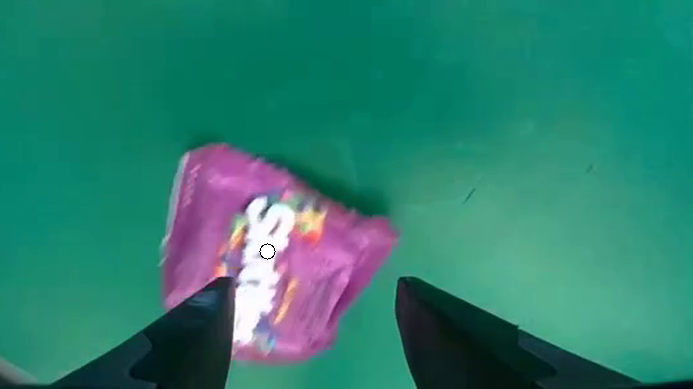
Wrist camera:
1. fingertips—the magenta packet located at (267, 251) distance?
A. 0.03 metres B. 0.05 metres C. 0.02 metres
A
